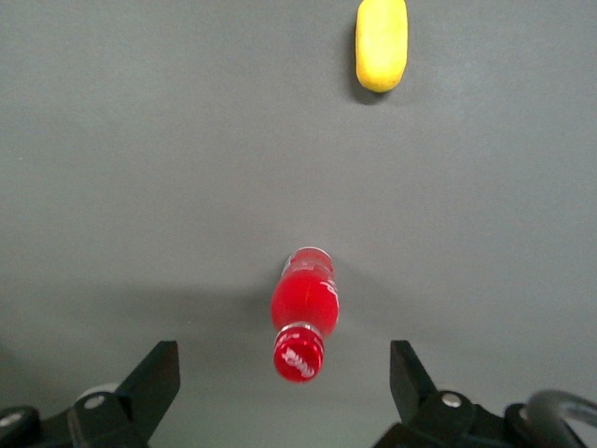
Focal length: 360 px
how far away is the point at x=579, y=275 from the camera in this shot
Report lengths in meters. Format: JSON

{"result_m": 0.378}

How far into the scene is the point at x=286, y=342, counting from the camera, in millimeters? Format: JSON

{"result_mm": 196}

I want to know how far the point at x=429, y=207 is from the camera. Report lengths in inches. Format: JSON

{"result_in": 14.6}

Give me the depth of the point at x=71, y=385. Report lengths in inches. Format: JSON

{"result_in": 16.0}

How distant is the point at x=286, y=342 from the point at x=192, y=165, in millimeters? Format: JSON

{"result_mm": 238}

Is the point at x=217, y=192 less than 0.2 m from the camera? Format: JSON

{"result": false}

